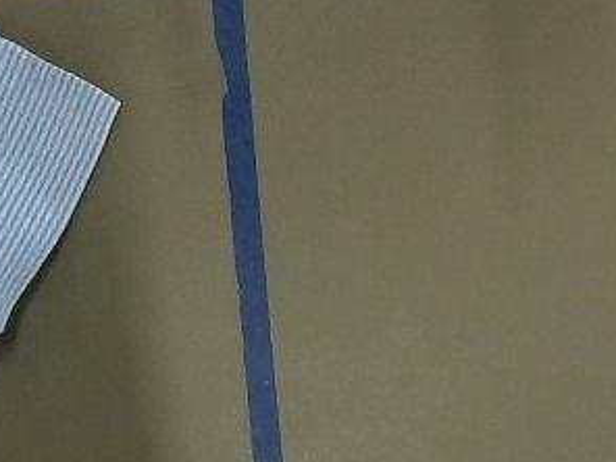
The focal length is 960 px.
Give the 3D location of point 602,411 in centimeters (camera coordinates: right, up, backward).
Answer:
(9.9, -6.0, -31.9)

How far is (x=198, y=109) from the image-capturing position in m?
0.312

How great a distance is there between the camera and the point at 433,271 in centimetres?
31.6

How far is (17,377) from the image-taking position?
1.060 ft

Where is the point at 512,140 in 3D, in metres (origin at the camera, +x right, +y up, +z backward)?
(0.067, 0.029, -0.311)

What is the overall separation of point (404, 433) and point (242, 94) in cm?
12.5

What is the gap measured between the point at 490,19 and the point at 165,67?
10.5 centimetres

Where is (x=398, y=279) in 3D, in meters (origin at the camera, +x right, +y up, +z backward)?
(0.030, -0.016, -0.316)

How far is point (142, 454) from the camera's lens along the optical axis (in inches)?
12.76

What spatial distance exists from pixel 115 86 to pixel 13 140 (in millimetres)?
37

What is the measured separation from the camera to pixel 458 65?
1.012 ft

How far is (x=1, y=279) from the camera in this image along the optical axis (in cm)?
31.1

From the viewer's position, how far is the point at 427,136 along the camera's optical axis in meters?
0.311

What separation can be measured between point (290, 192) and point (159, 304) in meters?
0.057

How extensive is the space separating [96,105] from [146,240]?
0.046 meters

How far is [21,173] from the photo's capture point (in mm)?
313

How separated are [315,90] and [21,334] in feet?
0.413

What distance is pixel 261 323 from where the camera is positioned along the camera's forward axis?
0.319m
